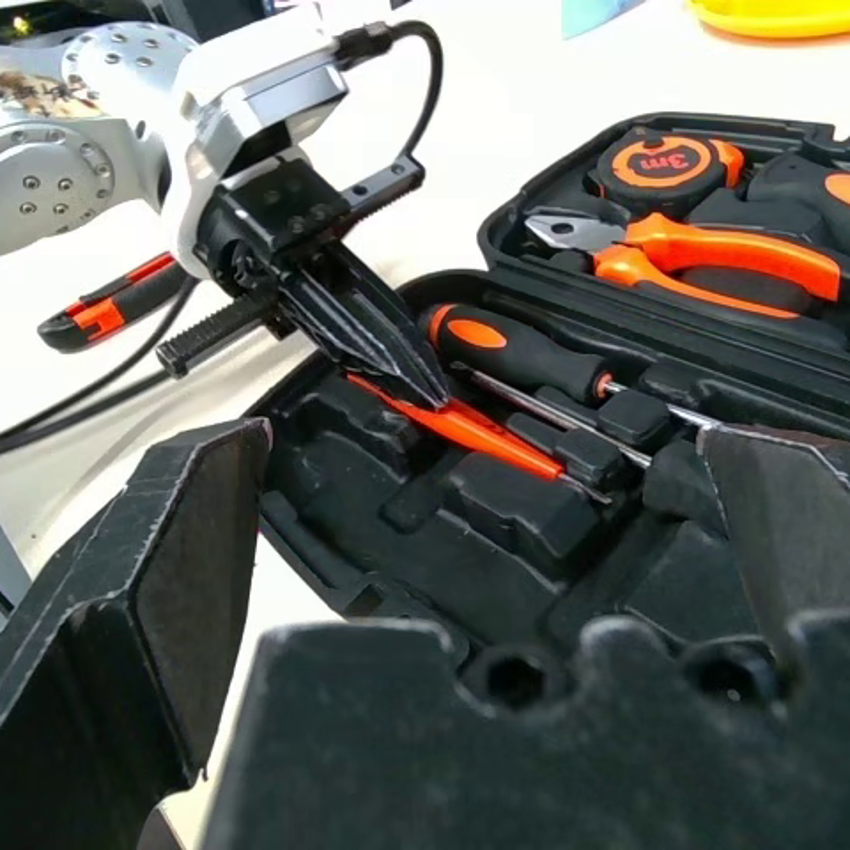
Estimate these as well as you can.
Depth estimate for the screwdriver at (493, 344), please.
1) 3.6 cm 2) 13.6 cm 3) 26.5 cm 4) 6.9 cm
3) 26.5 cm

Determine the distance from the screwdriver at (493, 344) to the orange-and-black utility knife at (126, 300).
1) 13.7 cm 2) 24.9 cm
2) 24.9 cm

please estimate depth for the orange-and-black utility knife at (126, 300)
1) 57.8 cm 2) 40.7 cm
2) 40.7 cm

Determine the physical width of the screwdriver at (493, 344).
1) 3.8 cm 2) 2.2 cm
2) 2.2 cm

